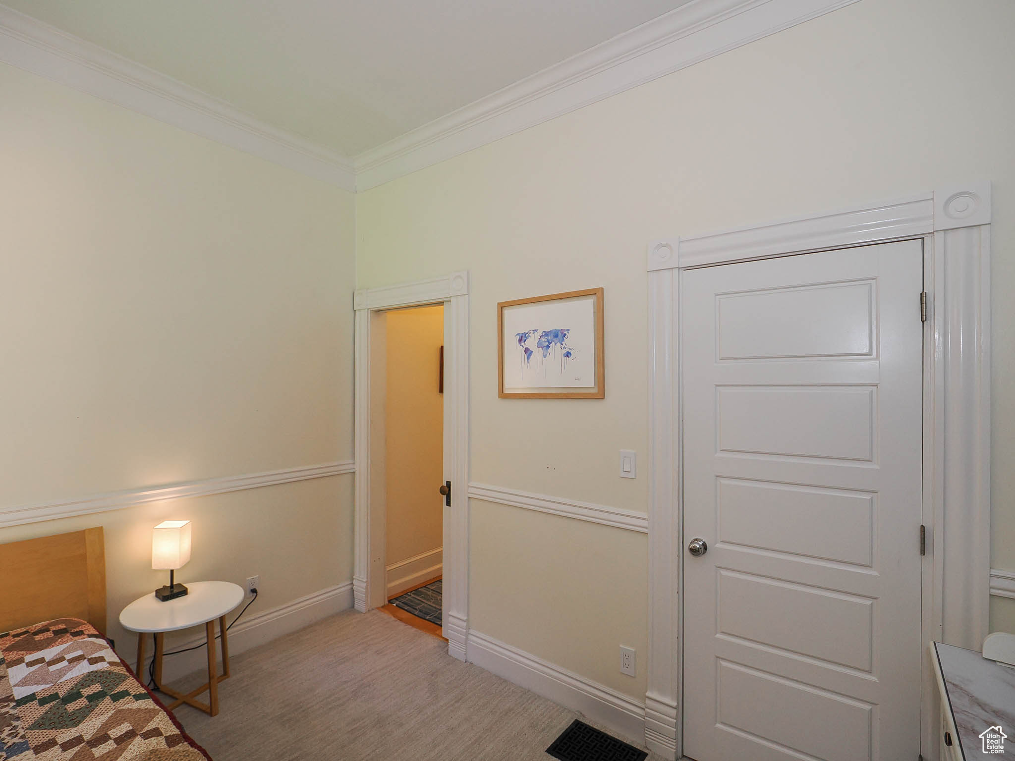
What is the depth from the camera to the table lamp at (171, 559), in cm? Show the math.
Edges: (172, 520), (170, 600)
True span parallel to the image plane ~ 38.0 cm
Apparent span = sqrt((172 - 170)**2 + (600 - 520)**2) = 80 px
Focal length ~ 500 px
Depth = focal length * true span / apparent span = 500 * 38.0 / 80 = 237.5 cm
